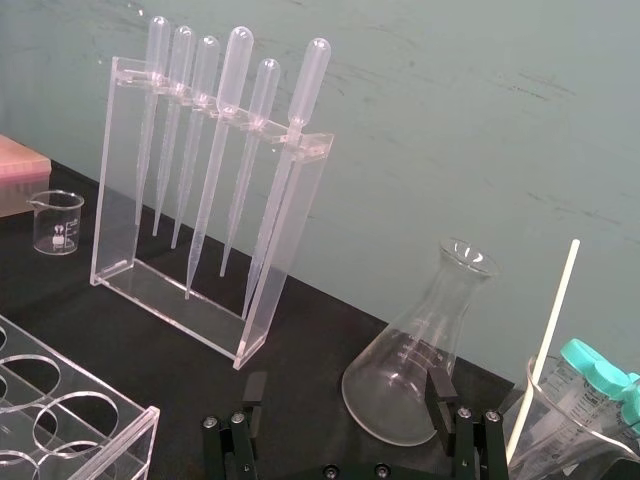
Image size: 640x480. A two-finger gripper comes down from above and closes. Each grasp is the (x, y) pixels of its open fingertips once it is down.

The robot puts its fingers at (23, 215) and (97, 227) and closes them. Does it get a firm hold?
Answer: Yes

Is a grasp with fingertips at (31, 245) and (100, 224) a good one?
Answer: Yes

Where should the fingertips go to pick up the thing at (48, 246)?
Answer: [[13, 226], [94, 229]]

